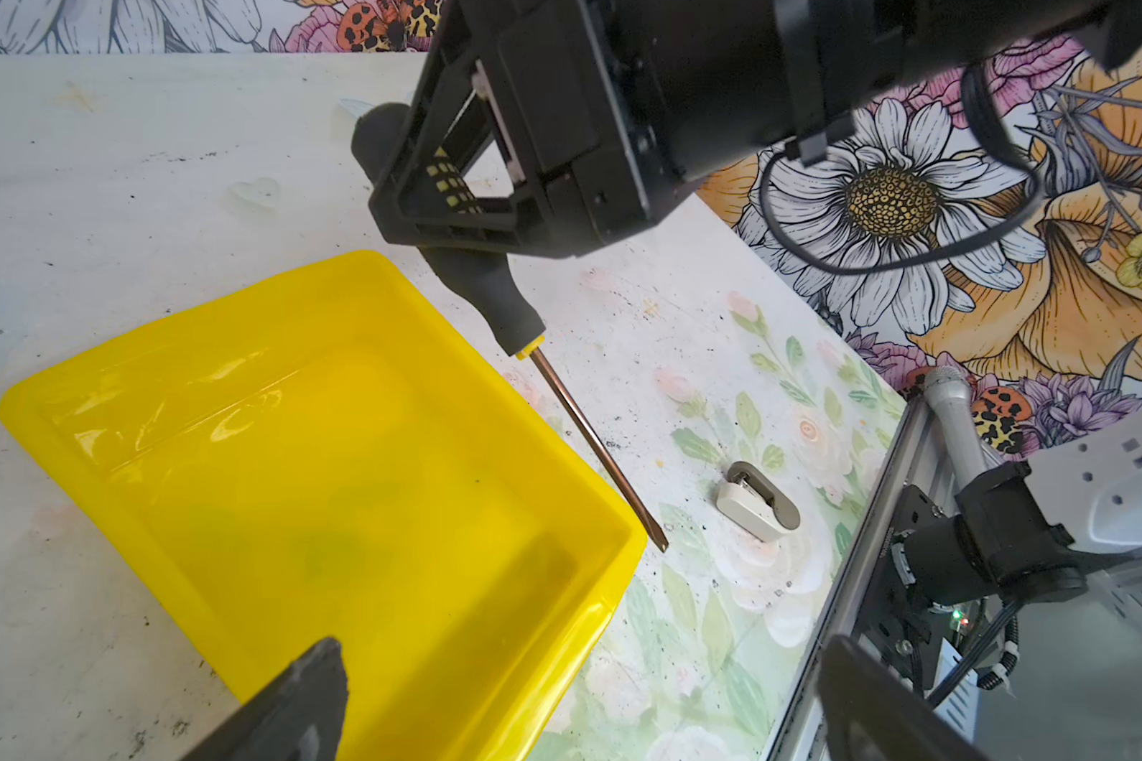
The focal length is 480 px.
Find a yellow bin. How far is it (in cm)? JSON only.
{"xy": [331, 500], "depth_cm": 28.5}
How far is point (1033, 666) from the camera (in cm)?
45.7
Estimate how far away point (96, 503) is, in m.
0.186
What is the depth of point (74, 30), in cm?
39.6
